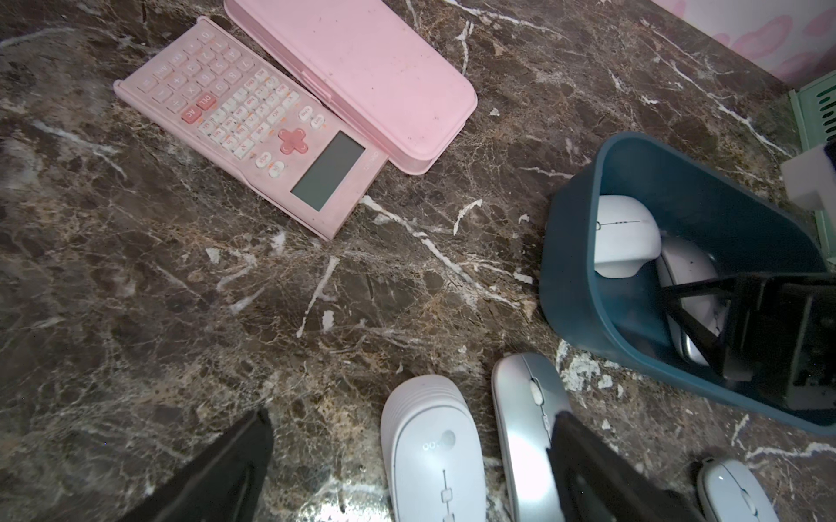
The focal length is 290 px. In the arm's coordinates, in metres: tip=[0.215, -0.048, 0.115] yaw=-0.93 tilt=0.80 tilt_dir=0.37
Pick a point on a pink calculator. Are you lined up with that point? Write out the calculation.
Pink calculator: at (207, 89)
Going straight down, the gripper lands at: (365, 390)
Offset right in the picture ≈ -0.116 m
Offset up in the picture ≈ 0.181 m
Picture right, in the arm's axes = (cos(yaw), sin(yaw)) = (cos(-0.93), sin(-0.93)) = (0.598, -0.802)
Picture up, in the arm's axes = (-sin(yaw), cos(yaw)) = (0.802, 0.598)
Move = offset right × picture right + offset up × picture up = -0.116 × (0.598, -0.802) + 0.181 × (0.802, 0.598) = (0.076, 0.201) m
New position = tip + move = (0.215, -0.048) + (0.076, 0.201) = (0.291, 0.153) m
Length of the move = √(0.076² + 0.201²) = 0.215 m
Lined up (within 0.02 m)? 0.215 ≥ 0.02, so no
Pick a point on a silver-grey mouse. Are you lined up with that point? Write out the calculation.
Silver-grey mouse: at (529, 392)
Going straight down, the gripper lands at: (365, 390)
Offset right in the picture ≈ 0.110 m
Offset up in the picture ≈ -0.003 m
Picture right, in the arm's axes = (cos(yaw), sin(yaw)) = (cos(-0.93), sin(-0.93)) = (0.598, -0.802)
Picture up, in the arm's axes = (-sin(yaw), cos(yaw)) = (0.802, 0.598)
Move = offset right × picture right + offset up × picture up = 0.110 × (0.598, -0.802) + (-0.003) × (0.802, 0.598) = (0.063, -0.090) m
New position = tip + move = (0.215, -0.048) + (0.063, -0.090) = (0.278, -0.138) m
Length of the move = √(0.063² + (-0.090)²) = 0.110 m
Lined up (within 0.02 m)? 0.110 ≥ 0.02, so no
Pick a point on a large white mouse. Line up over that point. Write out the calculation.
Large white mouse: at (733, 497)
Going straight down, the gripper lands at: (365, 390)
Offset right in the picture ≈ 0.285 m
Offset up in the picture ≈ -0.078 m
Picture right, in the arm's axes = (cos(yaw), sin(yaw)) = (cos(-0.93), sin(-0.93)) = (0.598, -0.802)
Picture up, in the arm's axes = (-sin(yaw), cos(yaw)) = (0.802, 0.598)
Move = offset right × picture right + offset up × picture up = 0.285 × (0.598, -0.802) + (-0.078) × (0.802, 0.598) = (0.108, -0.275) m
New position = tip + move = (0.215, -0.048) + (0.108, -0.275) = (0.323, -0.323) m
Length of the move = √(0.108² + (-0.275)²) = 0.295 m
Lined up before the move (within 0.02 m)? 0.295 ≥ 0.02, so no
